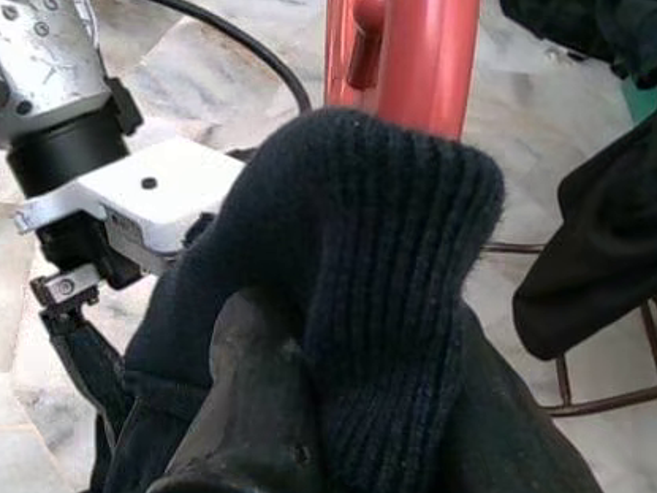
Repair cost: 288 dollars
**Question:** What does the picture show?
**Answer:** Dark gripper fingers are at a piece of dark ribbed fabric, with a white and black robotic device, a red object and a pale marble-patterned floor behind.

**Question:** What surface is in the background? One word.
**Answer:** Floor

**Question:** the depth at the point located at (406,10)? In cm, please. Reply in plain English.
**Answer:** The distance between the lens and the point located at (406,10) is 7.9cm.

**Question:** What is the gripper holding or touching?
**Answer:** Dark ribbed fabric

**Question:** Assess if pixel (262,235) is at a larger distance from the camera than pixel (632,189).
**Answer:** no

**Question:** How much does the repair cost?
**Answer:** The repair costs 288 dollars.

